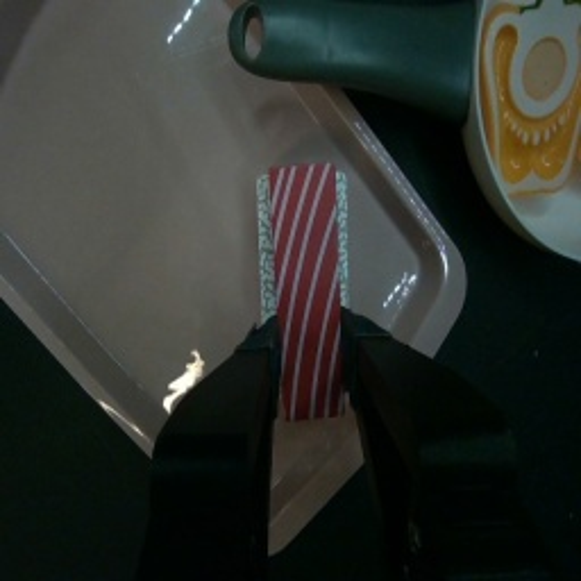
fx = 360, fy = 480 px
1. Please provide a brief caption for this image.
Gripper holding a striped item above a tray
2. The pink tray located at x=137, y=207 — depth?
Looks like 16.7 cm.
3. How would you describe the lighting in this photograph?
The lighting is dim, leaving much of the scene in shadow.
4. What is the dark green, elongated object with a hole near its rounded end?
A handle
